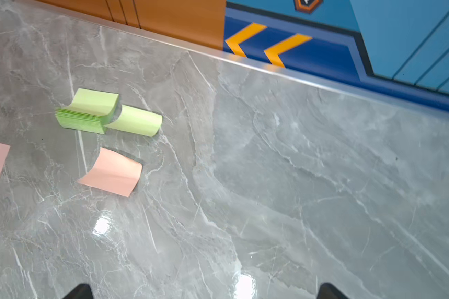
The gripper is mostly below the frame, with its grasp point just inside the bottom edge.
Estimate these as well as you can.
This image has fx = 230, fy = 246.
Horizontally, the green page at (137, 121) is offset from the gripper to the left.
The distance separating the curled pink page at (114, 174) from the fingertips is 29.7 cm.
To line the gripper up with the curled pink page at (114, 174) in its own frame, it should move 14.1 cm to the left and 8.3 cm down.
